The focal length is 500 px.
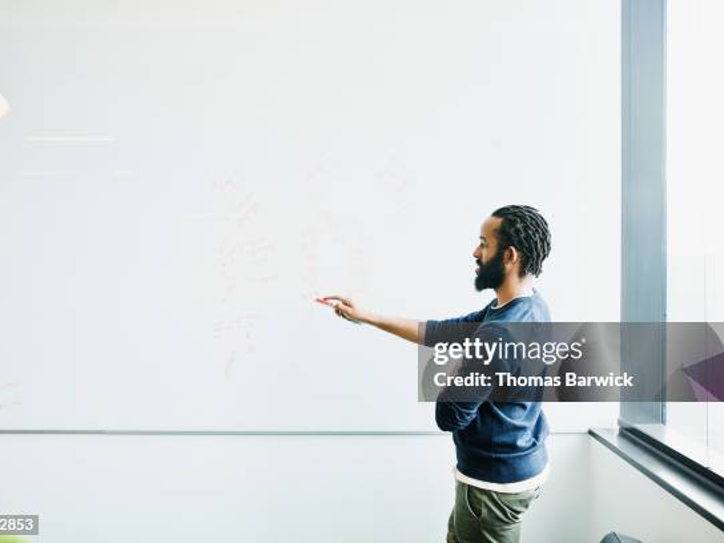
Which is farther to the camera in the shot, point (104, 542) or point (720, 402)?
point (104, 542)

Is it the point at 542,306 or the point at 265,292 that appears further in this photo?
the point at 265,292

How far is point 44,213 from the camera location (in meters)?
1.64

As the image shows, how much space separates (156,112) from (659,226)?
168cm

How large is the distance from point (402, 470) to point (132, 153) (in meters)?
1.39

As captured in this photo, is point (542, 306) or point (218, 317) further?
point (218, 317)

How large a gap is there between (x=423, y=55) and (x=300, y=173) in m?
0.56

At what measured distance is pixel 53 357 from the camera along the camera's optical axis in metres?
1.65

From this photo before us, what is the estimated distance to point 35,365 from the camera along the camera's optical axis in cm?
165

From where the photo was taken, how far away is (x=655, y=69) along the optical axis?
164 centimetres

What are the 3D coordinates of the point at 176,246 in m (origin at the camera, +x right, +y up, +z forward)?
(-0.62, 0.08, 1.64)

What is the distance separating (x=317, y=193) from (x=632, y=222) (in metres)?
1.03

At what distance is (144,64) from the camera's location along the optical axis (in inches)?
64.3

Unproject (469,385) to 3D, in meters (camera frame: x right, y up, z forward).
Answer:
(0.26, -0.27, 1.21)

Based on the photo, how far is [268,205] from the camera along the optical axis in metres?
1.63

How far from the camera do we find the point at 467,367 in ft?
4.26

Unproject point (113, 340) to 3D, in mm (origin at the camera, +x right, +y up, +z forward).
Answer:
(-833, -230, 1645)

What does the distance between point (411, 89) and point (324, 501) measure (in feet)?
4.59

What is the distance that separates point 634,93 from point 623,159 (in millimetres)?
211

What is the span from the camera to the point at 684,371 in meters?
1.57

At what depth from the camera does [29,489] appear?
1.66 meters
